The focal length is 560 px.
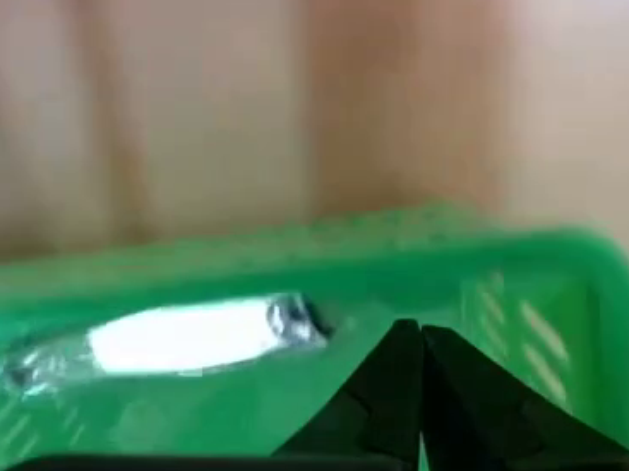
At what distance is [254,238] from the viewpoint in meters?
0.120

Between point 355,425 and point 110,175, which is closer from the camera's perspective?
point 355,425

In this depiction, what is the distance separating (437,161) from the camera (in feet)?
0.362

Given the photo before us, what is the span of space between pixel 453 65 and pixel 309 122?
0.098ft

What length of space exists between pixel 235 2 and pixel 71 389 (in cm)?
9.6

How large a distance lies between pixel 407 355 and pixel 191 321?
0.195 ft

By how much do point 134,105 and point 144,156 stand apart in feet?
0.034

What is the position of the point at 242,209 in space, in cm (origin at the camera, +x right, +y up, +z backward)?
(-1.5, 0.5, -12.1)

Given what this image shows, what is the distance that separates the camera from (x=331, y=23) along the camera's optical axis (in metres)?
0.105

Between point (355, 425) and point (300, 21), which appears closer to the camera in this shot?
point (355, 425)

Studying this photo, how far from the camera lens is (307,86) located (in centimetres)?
11.0

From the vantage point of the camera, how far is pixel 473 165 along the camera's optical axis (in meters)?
0.109

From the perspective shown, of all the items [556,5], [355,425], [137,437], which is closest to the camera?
[355,425]

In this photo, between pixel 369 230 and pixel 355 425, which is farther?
pixel 369 230

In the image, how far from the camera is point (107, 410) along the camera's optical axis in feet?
0.450

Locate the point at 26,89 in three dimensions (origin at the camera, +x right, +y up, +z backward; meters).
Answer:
(-0.058, 0.030, -0.120)

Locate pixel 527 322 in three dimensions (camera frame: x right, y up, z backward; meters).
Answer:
(0.046, -0.019, -0.116)

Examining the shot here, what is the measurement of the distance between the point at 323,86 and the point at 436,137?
0.080 feet

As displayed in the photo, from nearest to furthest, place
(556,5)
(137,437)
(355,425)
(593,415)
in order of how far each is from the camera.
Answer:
(355,425) < (556,5) < (593,415) < (137,437)

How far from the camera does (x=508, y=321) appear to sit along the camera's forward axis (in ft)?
0.383

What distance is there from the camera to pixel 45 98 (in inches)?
4.71

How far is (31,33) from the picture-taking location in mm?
116
